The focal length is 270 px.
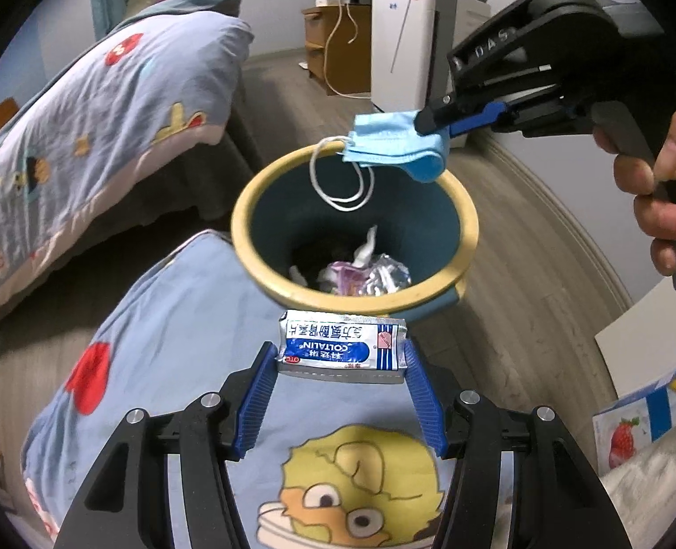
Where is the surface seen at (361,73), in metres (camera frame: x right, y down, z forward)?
(0.112, -0.989, 1.075)

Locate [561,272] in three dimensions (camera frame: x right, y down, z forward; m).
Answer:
(0.570, -0.008, 0.525)

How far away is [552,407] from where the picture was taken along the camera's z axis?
0.353 metres

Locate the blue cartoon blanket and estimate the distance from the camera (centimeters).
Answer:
(178,340), 22.0 centimeters

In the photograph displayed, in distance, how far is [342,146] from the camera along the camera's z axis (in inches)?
13.45

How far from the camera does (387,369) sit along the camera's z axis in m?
0.109

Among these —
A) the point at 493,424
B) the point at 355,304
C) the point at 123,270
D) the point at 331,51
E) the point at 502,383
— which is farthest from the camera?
the point at 331,51

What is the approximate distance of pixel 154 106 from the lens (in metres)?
0.226

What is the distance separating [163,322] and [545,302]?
68.9 cm

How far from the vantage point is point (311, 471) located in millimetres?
161

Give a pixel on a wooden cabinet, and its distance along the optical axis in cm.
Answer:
[337, 43], 91.4 cm

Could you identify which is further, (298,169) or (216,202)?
(216,202)

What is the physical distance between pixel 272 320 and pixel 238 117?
0.376 m

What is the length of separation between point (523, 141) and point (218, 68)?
838 millimetres

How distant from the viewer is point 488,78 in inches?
3.46

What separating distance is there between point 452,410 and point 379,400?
13.0 cm

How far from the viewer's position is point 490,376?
409mm

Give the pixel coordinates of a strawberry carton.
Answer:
(642,410)

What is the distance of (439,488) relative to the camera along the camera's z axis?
14.5cm

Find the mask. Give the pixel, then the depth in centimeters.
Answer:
[395,138], 17.3 centimeters

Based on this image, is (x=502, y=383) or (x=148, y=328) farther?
(x=502, y=383)
